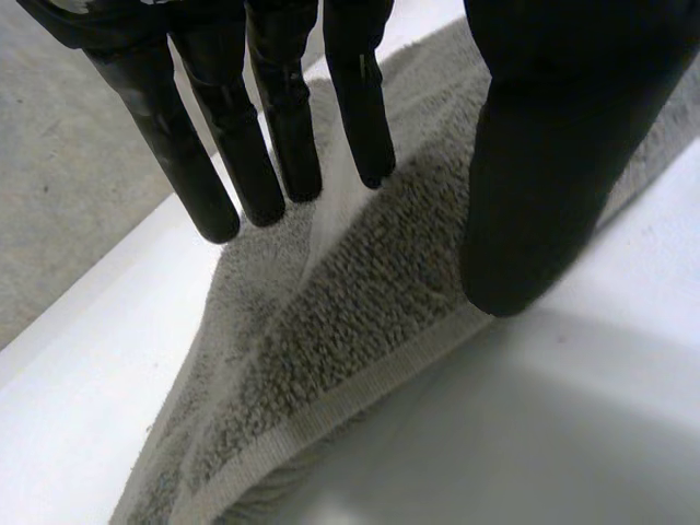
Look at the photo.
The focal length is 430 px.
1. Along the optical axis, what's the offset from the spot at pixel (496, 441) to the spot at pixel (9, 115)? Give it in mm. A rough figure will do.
314 mm
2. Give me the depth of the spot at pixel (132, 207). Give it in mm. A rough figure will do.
561 mm
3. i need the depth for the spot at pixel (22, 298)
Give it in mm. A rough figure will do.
509 mm
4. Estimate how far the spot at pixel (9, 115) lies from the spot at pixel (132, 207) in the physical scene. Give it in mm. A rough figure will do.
157 mm
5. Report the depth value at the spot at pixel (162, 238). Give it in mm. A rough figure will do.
462 mm
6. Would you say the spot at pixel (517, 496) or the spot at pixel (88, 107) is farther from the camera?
the spot at pixel (88, 107)
